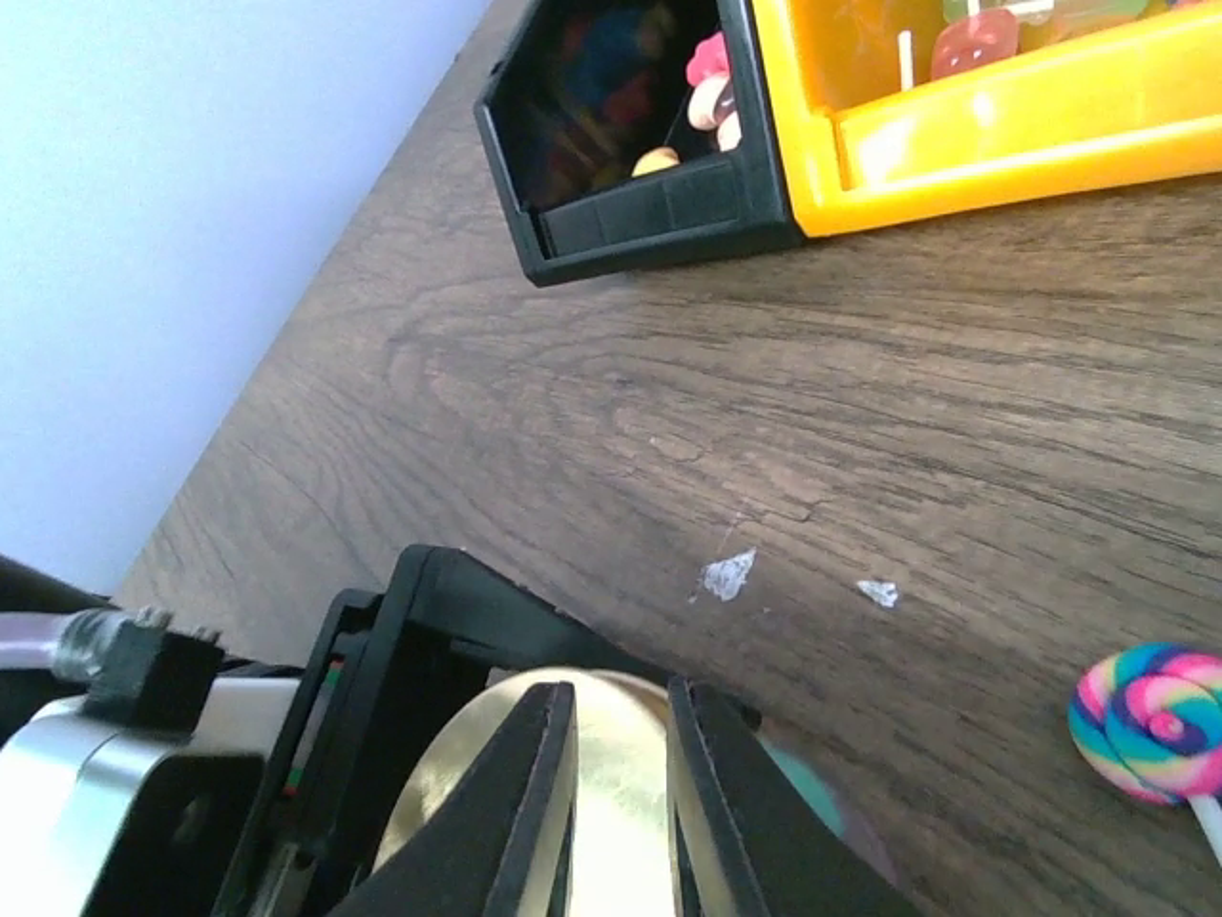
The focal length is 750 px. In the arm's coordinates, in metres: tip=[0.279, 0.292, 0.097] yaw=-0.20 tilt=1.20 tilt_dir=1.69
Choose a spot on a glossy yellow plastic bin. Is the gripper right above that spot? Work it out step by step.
Glossy yellow plastic bin: at (1114, 106)
Going straight down, the gripper lands at: (887, 832)
Gap right in the image ~ 0.089 m
Gap up in the image ~ 0.111 m
Image right, in the arm's axes = (cos(yaw), sin(yaw)) = (cos(-0.20), sin(-0.20)) = (0.980, -0.199)
Image up, in the arm's axes = (-sin(yaw), cos(yaw)) = (0.199, 0.980)
Move = gap right * image right + gap up * image up = 0.089 * (0.980, -0.199) + 0.111 * (0.199, 0.980) = (0.109, 0.091) m
Target = tip + move = (0.279, 0.292) + (0.109, 0.091) = (0.388, 0.383) m
Distance to move = sqrt(0.109**2 + 0.091**2) = 0.142 m
Lined up (within 0.02 m)? 0.142 >= 0.02, so no
